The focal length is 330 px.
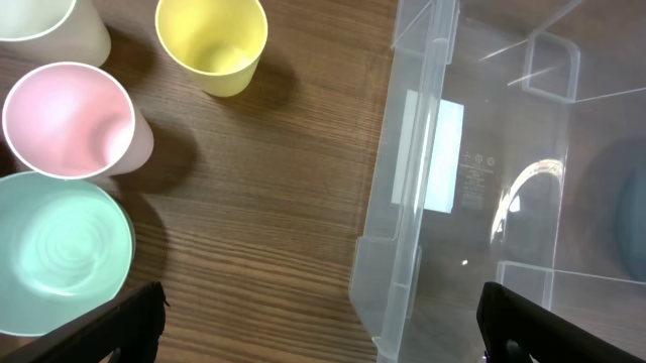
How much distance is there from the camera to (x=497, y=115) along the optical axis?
0.375 m

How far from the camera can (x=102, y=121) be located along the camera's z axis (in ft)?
0.932

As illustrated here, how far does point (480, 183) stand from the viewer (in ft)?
1.199

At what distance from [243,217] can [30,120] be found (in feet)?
0.559

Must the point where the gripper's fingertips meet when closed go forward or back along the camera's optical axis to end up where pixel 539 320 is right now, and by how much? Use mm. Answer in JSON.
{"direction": "back", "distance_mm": 25}

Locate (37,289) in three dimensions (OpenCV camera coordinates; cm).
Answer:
(-23.7, 8.9, 26.9)

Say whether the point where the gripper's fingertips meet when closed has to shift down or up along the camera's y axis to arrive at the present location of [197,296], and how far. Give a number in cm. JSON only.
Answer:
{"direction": "down", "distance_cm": 7.1}

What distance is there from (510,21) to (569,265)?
0.299 metres

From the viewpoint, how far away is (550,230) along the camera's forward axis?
1.252ft

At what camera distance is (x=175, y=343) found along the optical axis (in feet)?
0.960

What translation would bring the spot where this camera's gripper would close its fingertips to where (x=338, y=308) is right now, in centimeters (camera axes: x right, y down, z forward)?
(1.6, 9.1, 23.0)

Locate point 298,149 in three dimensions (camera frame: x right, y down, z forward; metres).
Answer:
(-0.025, -0.033, 0.326)

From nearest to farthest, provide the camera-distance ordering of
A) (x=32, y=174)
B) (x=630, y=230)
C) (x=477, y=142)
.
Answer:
(x=32, y=174) < (x=477, y=142) < (x=630, y=230)

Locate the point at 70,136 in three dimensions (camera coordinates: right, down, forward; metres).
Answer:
(-0.204, -0.037, 0.260)

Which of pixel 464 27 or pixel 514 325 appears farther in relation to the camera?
pixel 464 27

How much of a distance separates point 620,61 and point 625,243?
0.769 ft

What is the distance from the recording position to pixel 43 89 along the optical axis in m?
0.220

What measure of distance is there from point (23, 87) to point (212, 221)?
0.536 feet

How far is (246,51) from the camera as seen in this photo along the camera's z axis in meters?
0.309

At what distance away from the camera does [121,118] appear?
28.8 cm

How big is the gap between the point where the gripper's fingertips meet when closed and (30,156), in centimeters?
22.6

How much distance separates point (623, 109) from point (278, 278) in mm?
478

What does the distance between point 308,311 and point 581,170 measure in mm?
368

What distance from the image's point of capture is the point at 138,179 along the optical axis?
0.965 ft

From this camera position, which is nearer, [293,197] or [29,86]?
[29,86]

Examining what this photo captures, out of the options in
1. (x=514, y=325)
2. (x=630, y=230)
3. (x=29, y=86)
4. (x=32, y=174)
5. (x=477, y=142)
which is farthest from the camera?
(x=630, y=230)

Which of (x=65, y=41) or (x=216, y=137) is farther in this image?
(x=216, y=137)
